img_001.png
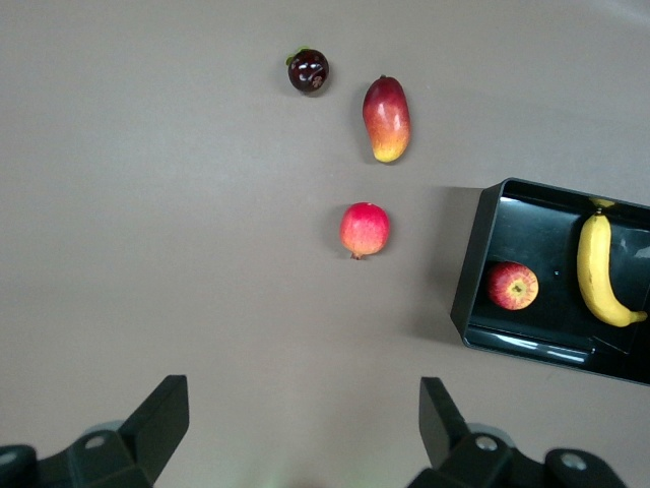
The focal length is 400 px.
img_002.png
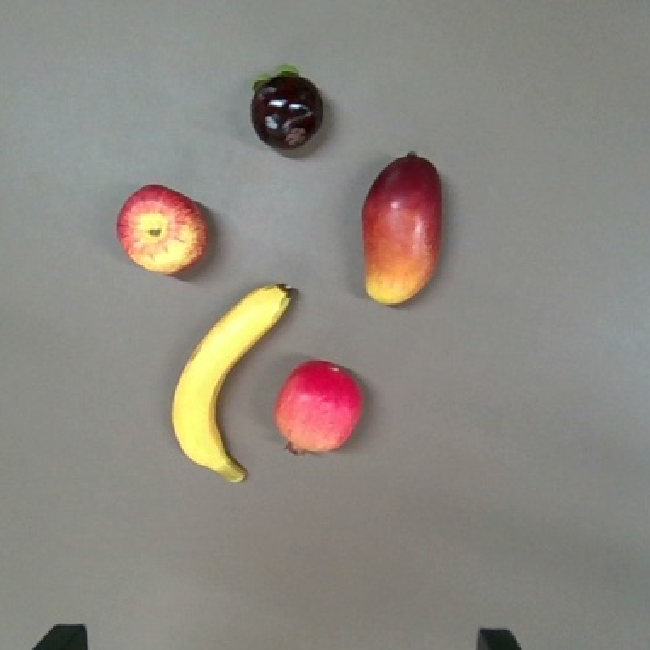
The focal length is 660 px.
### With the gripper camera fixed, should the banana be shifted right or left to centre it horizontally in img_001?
left

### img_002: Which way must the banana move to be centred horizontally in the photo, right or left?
right

